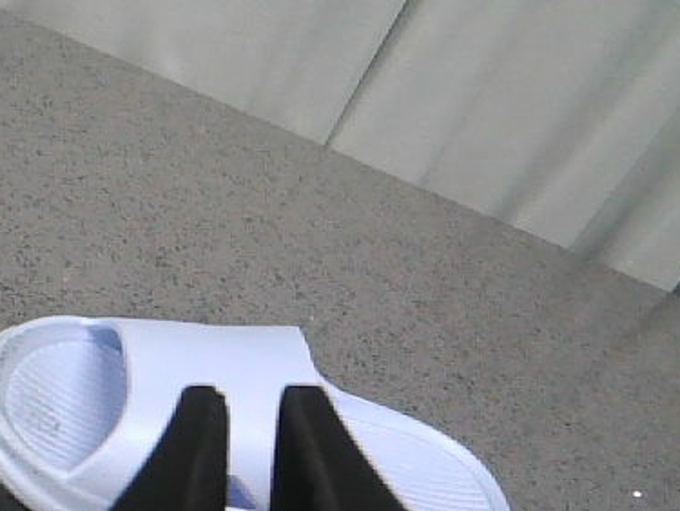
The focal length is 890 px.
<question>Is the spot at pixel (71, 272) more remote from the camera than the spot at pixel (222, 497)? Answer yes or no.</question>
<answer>yes</answer>
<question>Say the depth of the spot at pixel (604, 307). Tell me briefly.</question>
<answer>It's roughly 75 centimetres from the lens.</answer>
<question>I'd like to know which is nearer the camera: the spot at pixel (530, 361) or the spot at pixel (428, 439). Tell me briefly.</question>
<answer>The spot at pixel (428, 439) is closer.</answer>
